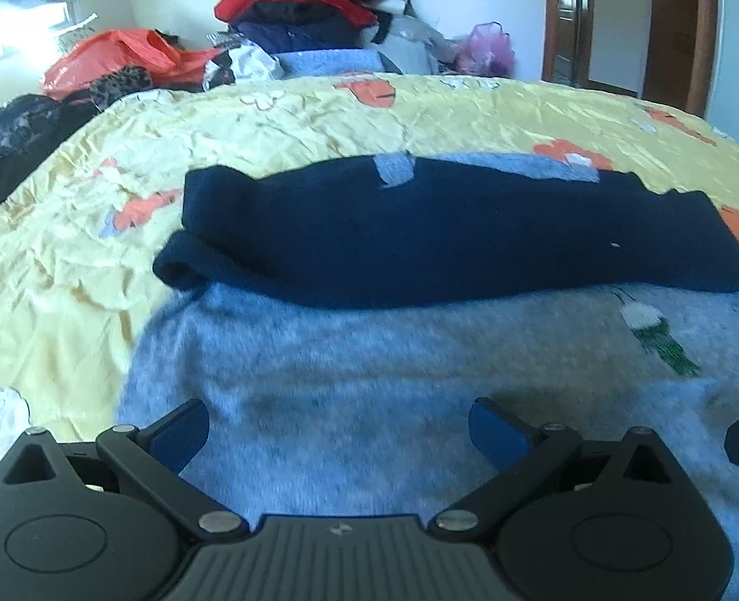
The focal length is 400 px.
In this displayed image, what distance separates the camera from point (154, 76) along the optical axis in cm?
73.2

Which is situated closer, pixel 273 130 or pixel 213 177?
pixel 213 177

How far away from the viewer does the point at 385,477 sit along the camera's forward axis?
144 mm

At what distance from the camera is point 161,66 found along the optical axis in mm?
725

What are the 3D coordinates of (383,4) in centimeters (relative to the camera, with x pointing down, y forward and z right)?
(-140.5, 154.3, 9.4)

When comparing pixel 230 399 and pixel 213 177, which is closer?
pixel 230 399

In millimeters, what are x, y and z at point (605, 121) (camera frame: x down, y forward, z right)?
(-266, 489, 359)

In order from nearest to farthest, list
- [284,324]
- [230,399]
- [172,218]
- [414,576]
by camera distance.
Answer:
1. [414,576]
2. [230,399]
3. [284,324]
4. [172,218]

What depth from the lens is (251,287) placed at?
0.208m

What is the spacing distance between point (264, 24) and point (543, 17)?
155.2 cm

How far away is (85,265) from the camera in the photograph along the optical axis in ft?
0.849

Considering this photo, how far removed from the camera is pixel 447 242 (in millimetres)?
236

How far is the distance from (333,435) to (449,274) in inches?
4.41

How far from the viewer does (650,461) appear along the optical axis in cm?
7.4

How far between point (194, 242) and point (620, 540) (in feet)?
0.745

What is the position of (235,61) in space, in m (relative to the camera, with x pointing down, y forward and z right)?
(-0.535, 0.750, -0.289)

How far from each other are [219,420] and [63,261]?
22.8cm

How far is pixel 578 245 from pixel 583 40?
13.744ft

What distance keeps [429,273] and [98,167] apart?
454 mm

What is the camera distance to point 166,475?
69mm

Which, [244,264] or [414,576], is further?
[244,264]

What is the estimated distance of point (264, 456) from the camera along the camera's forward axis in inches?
5.99

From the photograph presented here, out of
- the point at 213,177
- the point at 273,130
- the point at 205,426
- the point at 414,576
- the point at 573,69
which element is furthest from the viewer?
the point at 573,69
